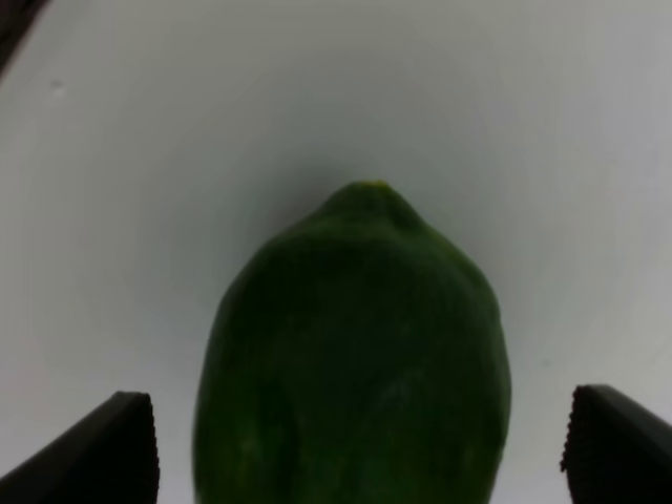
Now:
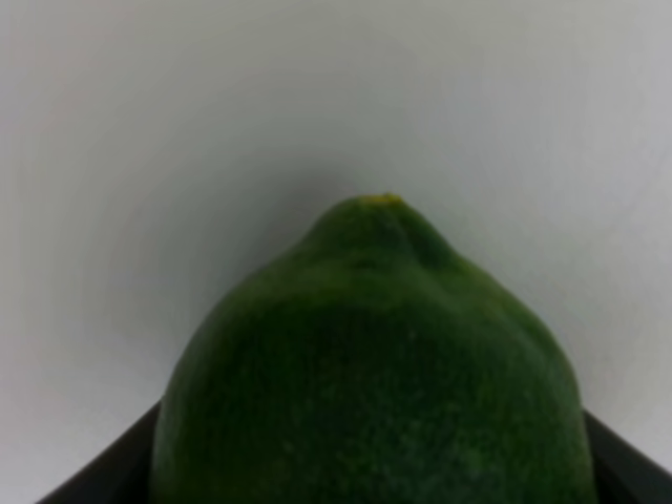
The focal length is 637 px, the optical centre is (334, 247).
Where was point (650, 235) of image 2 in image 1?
[619, 215]
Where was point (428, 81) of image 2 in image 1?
[445, 105]
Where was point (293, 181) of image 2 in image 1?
[344, 185]
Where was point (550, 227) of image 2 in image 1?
[543, 212]
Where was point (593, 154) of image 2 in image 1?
[573, 155]
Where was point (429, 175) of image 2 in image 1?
[449, 176]
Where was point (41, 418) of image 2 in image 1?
[149, 380]
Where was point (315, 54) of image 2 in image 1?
[359, 89]
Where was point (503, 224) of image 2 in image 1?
[507, 211]
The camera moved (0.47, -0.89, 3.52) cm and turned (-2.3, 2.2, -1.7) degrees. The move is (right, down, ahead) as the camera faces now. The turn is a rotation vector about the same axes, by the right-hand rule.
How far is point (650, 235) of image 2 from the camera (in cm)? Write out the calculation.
Same point in image 1: (619, 215)
Lens distortion: small
Corrected for the turn = (619, 215) rotated by (2.3, -2.2, 1.7) degrees = (592, 198)
Shift in x = 592 − 650 = -58 px
Pixels from centre = 592 − 334 = 258 px
Depth = (focal length × move right − pixels from centre × move ahead) / shift = (637 × 0.47 − 258 × 3.52) / (-58) = (299.39 − 908.16) / (-58) = -608.77 / (-58) = 10.5 cm
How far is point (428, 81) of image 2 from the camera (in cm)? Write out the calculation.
Same point in image 1: (445, 105)
Lens distortion: small
Corrected for the turn = (445, 105) rotated by (2.3, -2.2, 1.7) degrees = (425, 82)
Shift in x = 425 − 428 = -3 px, too small to triangulate
Depth by eye ≈ 10.7 cm
